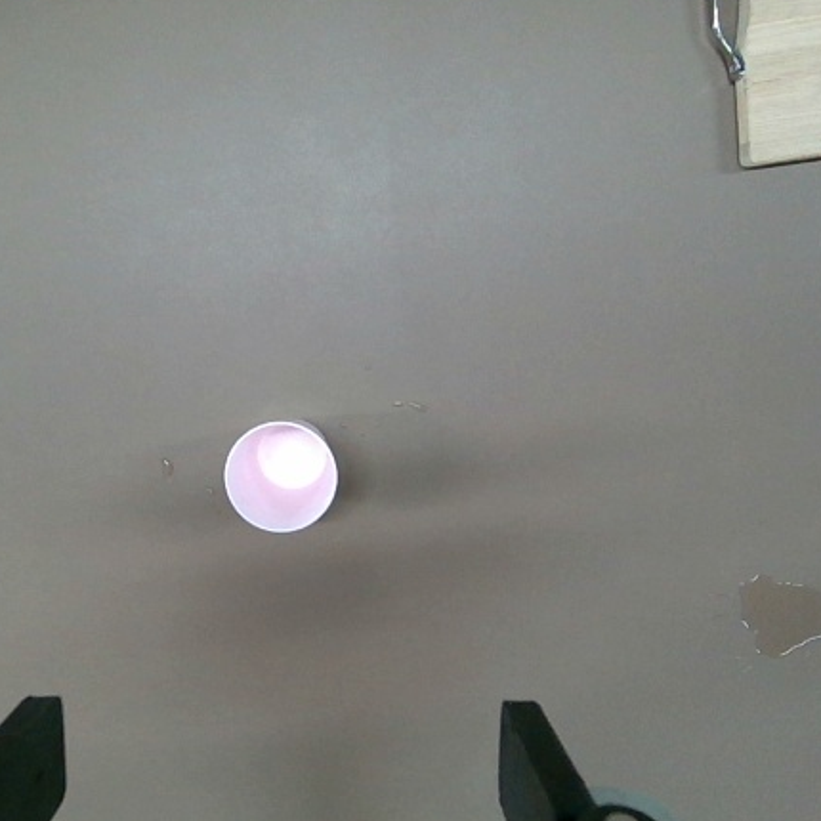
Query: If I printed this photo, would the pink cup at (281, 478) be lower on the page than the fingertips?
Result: no
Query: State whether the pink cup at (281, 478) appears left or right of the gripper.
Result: left
